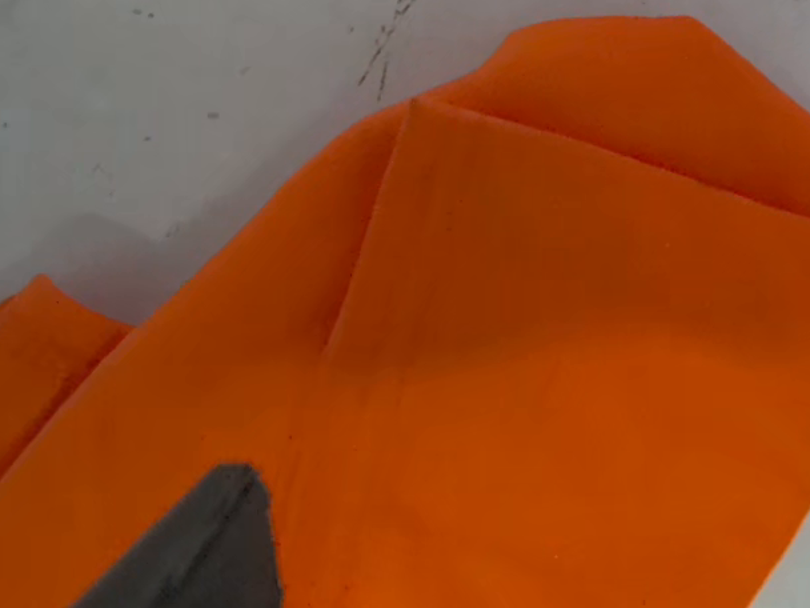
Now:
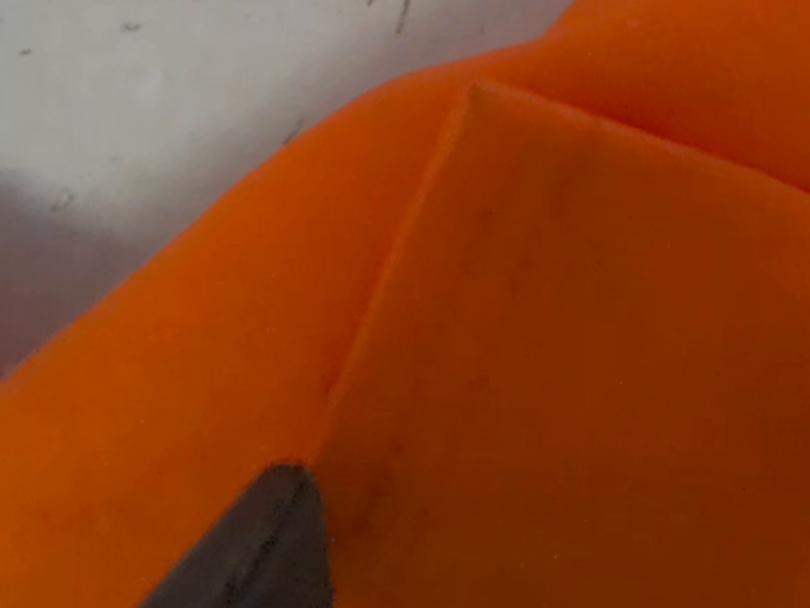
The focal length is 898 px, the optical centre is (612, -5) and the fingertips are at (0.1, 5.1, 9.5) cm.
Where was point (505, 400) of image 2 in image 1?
[442, 282]
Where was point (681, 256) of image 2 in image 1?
[535, 187]
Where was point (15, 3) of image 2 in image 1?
[140, 109]
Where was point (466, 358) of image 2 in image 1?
[417, 258]
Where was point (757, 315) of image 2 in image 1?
[583, 218]
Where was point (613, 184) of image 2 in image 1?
[500, 155]
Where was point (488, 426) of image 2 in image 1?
[433, 299]
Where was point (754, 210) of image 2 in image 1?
[574, 156]
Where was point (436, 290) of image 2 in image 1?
[397, 218]
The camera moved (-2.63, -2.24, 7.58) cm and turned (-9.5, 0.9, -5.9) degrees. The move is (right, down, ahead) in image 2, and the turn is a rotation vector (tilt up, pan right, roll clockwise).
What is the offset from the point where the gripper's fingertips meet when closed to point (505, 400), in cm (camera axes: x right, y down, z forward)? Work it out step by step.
In image 1: (442, 282)
Lens distortion: small
Corrected for the turn = (442, 282) rotated by (9.5, -0.9, 5.9) degrees = (414, 107)
Parallax in y = 107 - 400 = -293 px
Pixels from centre = 107 - (-5) = 112 px
Depth = (focal length * move down - pixels from centre * move ahead) / parallax = (898 * (-2.24) - 112 * 7.58) / (-293) = (-2011.52 - 848.96) / (-293) = -2860.48 / (-293) = 9.8 cm
Right of the camera: about -1.2 cm
Down from the camera: about 4.1 cm
Offset = (right, down, depth) - fingertips = (-1.2, 4.1, 9.8) - (0.1, 5.1, 9.5) = (-1.3, -1.0, 0.3) cm
Would closing now pinch that exact spot? maybe
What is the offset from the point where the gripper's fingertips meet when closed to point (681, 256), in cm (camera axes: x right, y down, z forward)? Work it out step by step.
In image 1: (535, 187)
Lens distortion: small
Corrected for the turn = (535, 187) rotated by (9.5, -0.9, 5.9) degrees = (511, 26)
Parallax in y = 26 - 256 = -230 px
Pixels from centre = 26 - (-5) = 31 px
Depth = (focal length * move down - pixels from centre * move ahead) / parallax = (898 * (-2.24) - 31 * 7.58) / (-230) = (-2011.52 - 234.98) / (-230) = -2246.5 / (-230) = 9.8 cm
Right of the camera: about 0.7 cm
Down from the camera: about 2.6 cm
Offset = (right, down, depth) - fingertips = (0.7, 2.6, 9.8) - (0.1, 5.1, 9.5) = (0.6, -2.5, 0.3) cm
Would closing now pinch that exact spot? no
